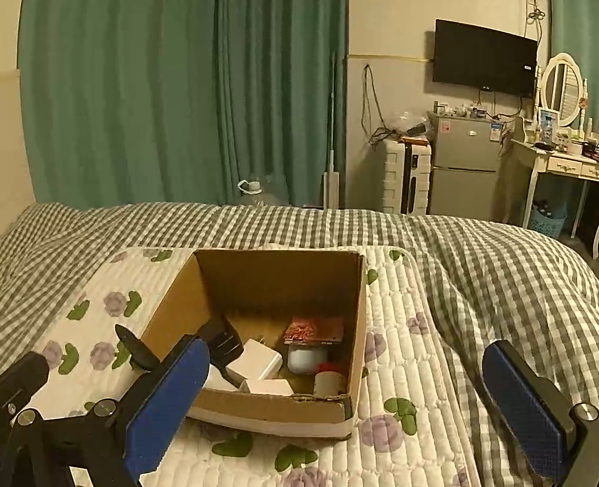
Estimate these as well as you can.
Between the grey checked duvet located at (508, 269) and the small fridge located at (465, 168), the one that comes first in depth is the grey checked duvet.
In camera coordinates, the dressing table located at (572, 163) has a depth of 141.9 centimeters.
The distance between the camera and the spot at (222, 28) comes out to 194.2 centimeters.
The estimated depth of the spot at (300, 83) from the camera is 209.4 centimeters.
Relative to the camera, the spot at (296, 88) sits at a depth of 209.3 centimeters.
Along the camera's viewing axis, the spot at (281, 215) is 68.7 centimeters out.
